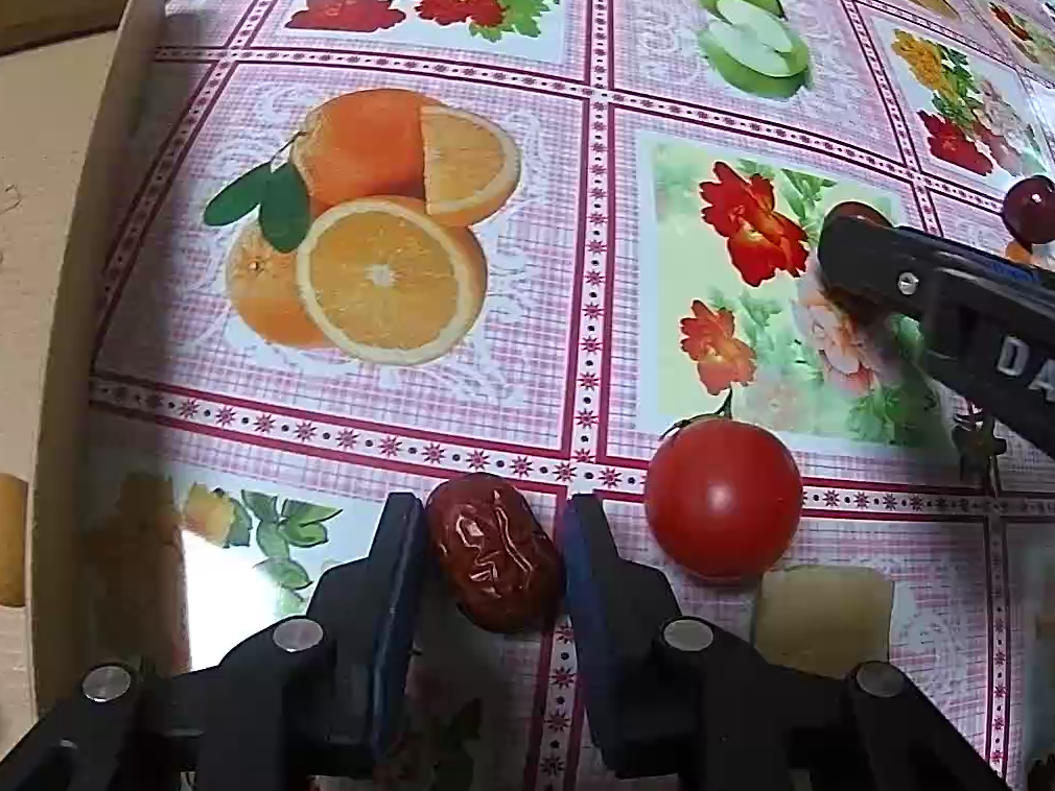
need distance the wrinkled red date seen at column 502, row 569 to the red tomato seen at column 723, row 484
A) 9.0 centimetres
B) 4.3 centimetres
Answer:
B
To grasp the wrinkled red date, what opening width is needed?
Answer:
2.0 centimetres
